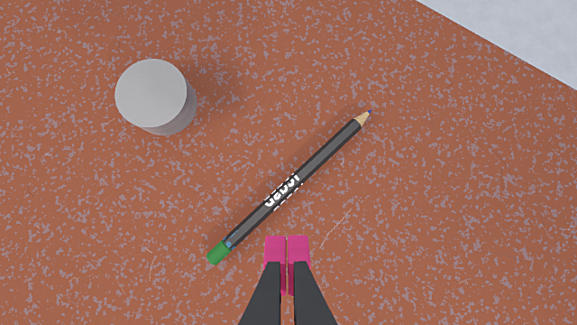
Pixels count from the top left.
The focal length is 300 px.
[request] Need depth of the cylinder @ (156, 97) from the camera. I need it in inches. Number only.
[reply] 7.1
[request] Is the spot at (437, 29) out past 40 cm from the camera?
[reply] no
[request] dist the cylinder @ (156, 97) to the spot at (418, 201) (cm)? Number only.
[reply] 17.8
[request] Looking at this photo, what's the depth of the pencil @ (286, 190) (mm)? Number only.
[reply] 186
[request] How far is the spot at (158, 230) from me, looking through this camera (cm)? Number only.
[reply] 19.0
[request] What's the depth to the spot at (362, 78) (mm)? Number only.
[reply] 205
